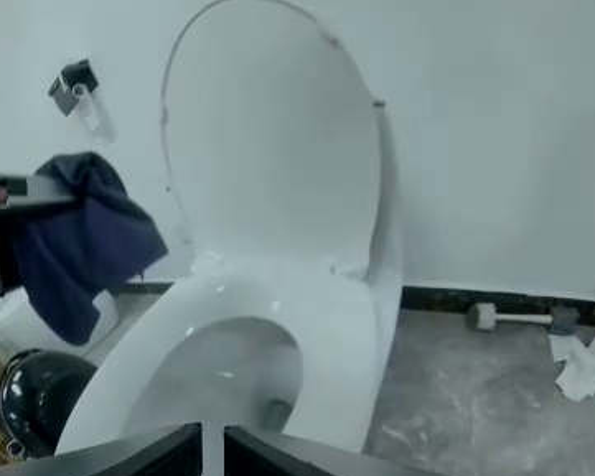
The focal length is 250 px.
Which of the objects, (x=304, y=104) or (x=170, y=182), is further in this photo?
(x=170, y=182)

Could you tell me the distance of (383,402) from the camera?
54.6cm

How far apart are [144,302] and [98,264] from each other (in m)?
1.23

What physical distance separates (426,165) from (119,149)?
0.98 meters

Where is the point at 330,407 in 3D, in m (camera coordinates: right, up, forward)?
(0.038, -0.146, 0.195)

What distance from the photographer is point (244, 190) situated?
1.317ft

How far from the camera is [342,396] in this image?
20.1 centimetres

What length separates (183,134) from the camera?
40.1 cm

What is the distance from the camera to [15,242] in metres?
0.13

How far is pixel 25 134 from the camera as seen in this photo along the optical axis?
2.737 ft

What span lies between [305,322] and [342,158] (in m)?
0.21

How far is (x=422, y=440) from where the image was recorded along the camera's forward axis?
451mm

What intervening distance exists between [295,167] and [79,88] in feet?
2.85

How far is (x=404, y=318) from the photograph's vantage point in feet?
2.52

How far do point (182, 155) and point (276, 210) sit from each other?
197 millimetres

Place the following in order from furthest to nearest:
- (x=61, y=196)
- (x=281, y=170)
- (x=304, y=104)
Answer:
1. (x=281, y=170)
2. (x=304, y=104)
3. (x=61, y=196)

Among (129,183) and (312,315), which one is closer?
(312,315)

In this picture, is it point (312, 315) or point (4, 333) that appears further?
point (4, 333)

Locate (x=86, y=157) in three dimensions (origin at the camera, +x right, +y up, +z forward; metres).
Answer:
(-0.189, 0.091, 0.185)

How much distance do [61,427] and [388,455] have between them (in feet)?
2.48

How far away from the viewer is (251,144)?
0.38 metres

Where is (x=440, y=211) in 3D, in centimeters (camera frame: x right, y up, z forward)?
(36.9, 7.9, 65.8)

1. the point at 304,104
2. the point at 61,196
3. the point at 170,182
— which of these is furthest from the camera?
the point at 170,182
